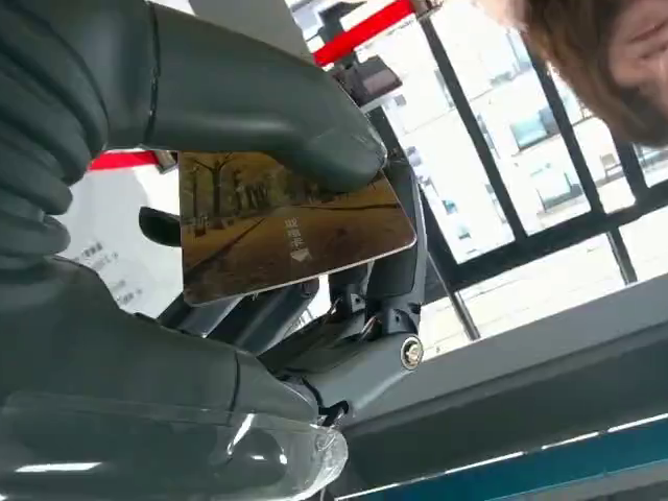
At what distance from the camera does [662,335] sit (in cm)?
268.4

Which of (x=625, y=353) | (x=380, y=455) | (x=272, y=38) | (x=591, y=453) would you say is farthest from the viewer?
(x=380, y=455)

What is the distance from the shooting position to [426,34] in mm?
3201

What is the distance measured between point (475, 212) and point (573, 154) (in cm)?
78.3

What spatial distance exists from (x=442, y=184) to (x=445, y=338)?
126.0 cm

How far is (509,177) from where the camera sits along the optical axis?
10.476 feet

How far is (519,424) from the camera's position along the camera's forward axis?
3.14 m

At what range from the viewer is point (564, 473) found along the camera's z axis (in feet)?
5.08

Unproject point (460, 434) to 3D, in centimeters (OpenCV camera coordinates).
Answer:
(96.7, 139.9, 332.9)

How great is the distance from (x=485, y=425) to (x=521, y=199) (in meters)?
1.69

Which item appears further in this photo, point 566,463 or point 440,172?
point 440,172

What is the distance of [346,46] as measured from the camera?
1.13 meters

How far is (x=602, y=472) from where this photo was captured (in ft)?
4.87

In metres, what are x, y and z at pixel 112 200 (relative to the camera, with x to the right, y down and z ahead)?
(-1.465, -0.330, 3.151)

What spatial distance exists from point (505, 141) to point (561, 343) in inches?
58.30

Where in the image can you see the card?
[284, 222]

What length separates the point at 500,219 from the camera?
3.28m

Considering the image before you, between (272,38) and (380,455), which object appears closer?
(272,38)
